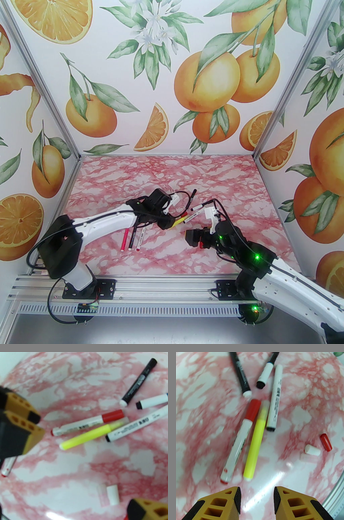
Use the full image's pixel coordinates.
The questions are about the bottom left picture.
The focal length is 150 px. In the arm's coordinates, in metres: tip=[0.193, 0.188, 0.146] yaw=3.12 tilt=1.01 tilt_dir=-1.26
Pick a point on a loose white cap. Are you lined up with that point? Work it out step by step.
Loose white cap: pixel (112, 495)
Going straight down, the gripper lands at: (110, 505)
Error right in the picture: about 0.008 m
Error up in the picture: about 0.015 m
Picture right, in the arm's axes = (cos(yaw), sin(yaw)) = (cos(3.12), sin(3.12)) = (-1.000, 0.022)
Picture up, in the arm's axes = (-sin(yaw), cos(yaw)) = (-0.022, -1.000)
Move = error right * picture right + error up * picture up = 0.008 * (-1.000, 0.022) + 0.015 * (-0.022, -1.000) = (-0.008, -0.015) m
Target = tip + move = (0.193, 0.188) + (-0.008, -0.015) = (0.185, 0.173) m
Distance to move = sqrt((-0.008)^2 + (-0.015)^2) = 0.017 m
Lined up (within 0.02 m)? 0.017 < 0.02, so yes
